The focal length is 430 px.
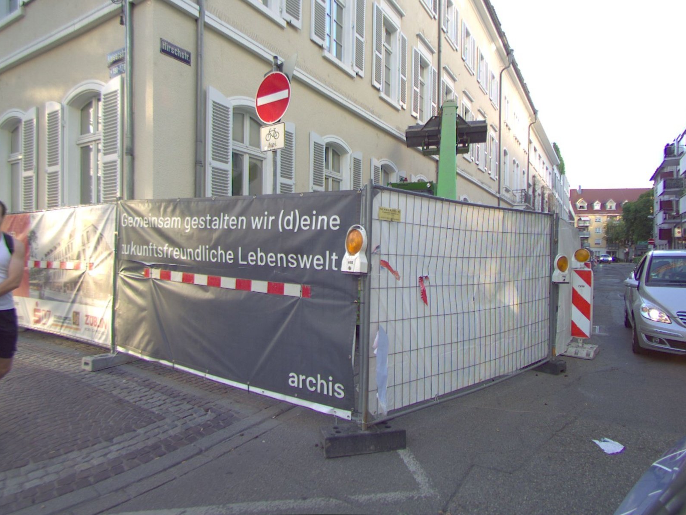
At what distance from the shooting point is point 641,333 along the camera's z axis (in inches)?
263

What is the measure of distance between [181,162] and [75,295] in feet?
7.61

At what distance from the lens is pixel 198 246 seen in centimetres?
431

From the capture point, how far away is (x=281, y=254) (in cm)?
373

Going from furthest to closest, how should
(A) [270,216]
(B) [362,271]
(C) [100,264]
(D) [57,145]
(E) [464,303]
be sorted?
1. (D) [57,145]
2. (C) [100,264]
3. (E) [464,303]
4. (A) [270,216]
5. (B) [362,271]

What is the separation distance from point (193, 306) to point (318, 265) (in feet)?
5.43

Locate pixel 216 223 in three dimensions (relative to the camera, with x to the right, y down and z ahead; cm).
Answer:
(-127, -32, 420)

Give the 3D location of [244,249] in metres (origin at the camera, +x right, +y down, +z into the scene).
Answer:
(-0.93, -0.07, 3.97)

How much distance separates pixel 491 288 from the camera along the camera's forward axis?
15.1 ft

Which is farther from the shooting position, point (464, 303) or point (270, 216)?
point (464, 303)

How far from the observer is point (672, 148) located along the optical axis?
39.8 m

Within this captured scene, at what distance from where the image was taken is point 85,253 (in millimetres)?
5661

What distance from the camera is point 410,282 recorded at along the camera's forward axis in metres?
3.70

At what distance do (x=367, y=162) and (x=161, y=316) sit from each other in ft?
25.4

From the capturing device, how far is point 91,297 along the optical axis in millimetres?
5518

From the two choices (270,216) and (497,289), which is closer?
(270,216)

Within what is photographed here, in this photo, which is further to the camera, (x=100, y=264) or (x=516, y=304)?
(x=100, y=264)

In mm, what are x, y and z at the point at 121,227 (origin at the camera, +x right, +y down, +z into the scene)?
(-2703, -349, 5072)

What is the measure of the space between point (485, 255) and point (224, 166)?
4386 millimetres

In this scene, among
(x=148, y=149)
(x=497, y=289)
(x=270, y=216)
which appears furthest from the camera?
(x=148, y=149)

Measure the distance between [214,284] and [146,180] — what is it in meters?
2.54

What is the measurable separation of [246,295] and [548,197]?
53.2m

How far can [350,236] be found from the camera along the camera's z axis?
3.42 m
